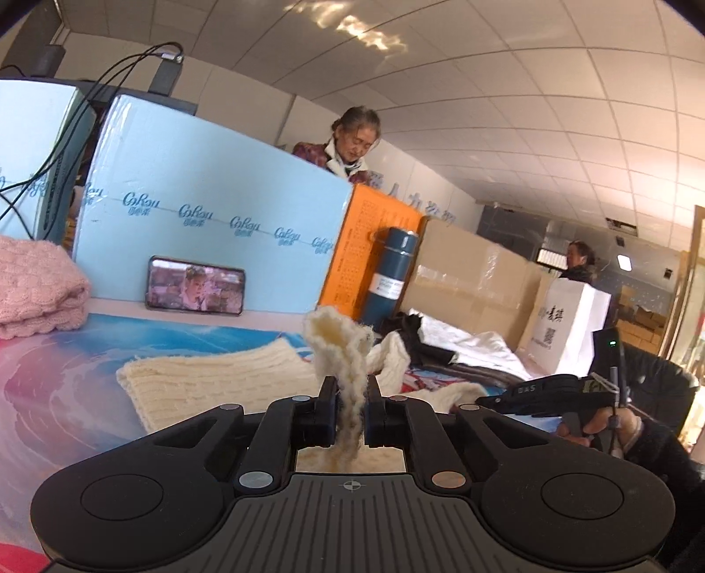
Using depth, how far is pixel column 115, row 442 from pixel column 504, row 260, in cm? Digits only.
88.2

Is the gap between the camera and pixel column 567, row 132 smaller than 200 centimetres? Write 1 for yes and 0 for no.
0

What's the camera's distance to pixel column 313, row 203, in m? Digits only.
0.578

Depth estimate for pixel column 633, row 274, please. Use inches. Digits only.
159.4

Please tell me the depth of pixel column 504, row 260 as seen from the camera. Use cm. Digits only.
81.0

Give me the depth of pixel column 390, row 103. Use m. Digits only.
3.355

